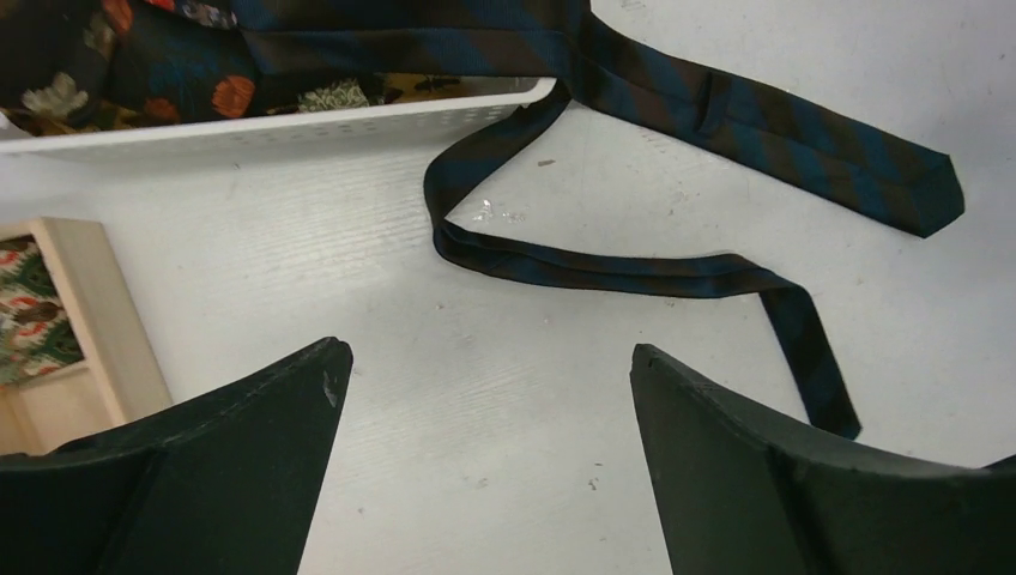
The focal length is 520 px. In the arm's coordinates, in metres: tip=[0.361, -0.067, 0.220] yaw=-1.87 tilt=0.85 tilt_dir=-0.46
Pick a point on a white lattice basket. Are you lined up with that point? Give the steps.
White lattice basket: at (502, 92)
Where the gripper would land, going straight down: (444, 302)
Error right in the picture ~ 0.029 m
Error up in the picture ~ 0.123 m
Picture right, in the arm's axes = (cos(yaw), sin(yaw)) = (cos(-1.87), sin(-1.87)) = (-0.295, -0.956)
Picture up, in the arm's axes = (-sin(yaw), cos(yaw)) = (0.956, -0.295)
Move = error right * picture right + error up * picture up = 0.029 * (-0.295, -0.956) + 0.123 * (0.956, -0.295) = (0.109, -0.064) m
Target = tip + move = (0.361, -0.067) + (0.109, -0.064) = (0.470, -0.131) m
Distance to move = sqrt(0.109**2 + (-0.064)**2) = 0.126 m
Lined up (within 0.02 m)? 0.126 >= 0.02, so no
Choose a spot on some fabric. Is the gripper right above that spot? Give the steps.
Fabric: at (40, 350)
Where the gripper would land, going straight down: (444, 302)
Error right in the picture ~ -0.208 m
Error up in the picture ~ -0.019 m
Picture right, in the arm's axes = (cos(yaw), sin(yaw)) = (cos(-1.87), sin(-1.87)) = (-0.295, -0.956)
Picture up, in the arm's axes = (-sin(yaw), cos(yaw)) = (0.956, -0.295)
Move = error right * picture right + error up * picture up = -0.208 * (-0.295, -0.956) + (-0.019) * (0.956, -0.295) = (0.043, 0.204) m
Target = tip + move = (0.361, -0.067) + (0.043, 0.204) = (0.404, 0.137) m
Distance to move = sqrt(0.043**2 + 0.204**2) = 0.208 m
Lined up (within 0.02 m)? 0.208 >= 0.02, so no
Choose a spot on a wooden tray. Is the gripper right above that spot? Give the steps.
Wooden tray: at (103, 392)
Where the gripper would land, going straight down: (444, 302)
Error right in the picture ~ -0.186 m
Error up in the picture ~ -0.044 m
Picture right, in the arm's axes = (cos(yaw), sin(yaw)) = (cos(-1.87), sin(-1.87)) = (-0.295, -0.956)
Picture up, in the arm's axes = (-sin(yaw), cos(yaw)) = (0.956, -0.295)
Move = error right * picture right + error up * picture up = -0.186 * (-0.295, -0.956) + (-0.044) * (0.956, -0.295) = (0.013, 0.191) m
Target = tip + move = (0.361, -0.067) + (0.013, 0.191) = (0.374, 0.124) m
Distance to move = sqrt(0.013**2 + 0.191**2) = 0.191 m
Lined up (within 0.02 m)? 0.191 >= 0.02, so no
